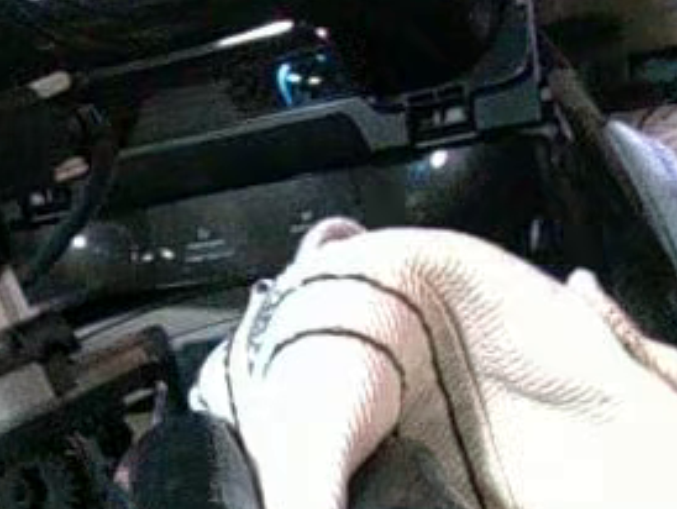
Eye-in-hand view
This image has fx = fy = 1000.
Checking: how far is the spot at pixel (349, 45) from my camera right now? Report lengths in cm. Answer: about 77.1 centimetres
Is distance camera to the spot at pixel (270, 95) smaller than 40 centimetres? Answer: nope
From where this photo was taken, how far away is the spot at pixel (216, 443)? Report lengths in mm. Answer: about 79 millimetres
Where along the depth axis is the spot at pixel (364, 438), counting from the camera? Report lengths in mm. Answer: about 81 millimetres
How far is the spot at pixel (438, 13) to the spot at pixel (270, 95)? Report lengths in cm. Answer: about 13.5 centimetres
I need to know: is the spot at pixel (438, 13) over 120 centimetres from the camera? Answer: nope
